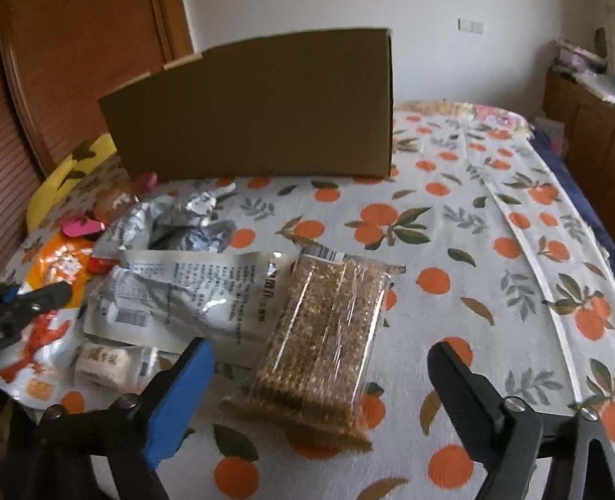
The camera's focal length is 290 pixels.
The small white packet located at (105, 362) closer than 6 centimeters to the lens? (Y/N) N
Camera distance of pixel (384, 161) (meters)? 0.229 meters
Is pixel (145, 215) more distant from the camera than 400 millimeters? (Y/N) N
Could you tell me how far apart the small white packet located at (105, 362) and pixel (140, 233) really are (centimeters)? 10.6 centimeters
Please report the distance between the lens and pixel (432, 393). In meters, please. 0.114 meters
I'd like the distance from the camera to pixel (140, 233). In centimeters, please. 20.2 centimeters
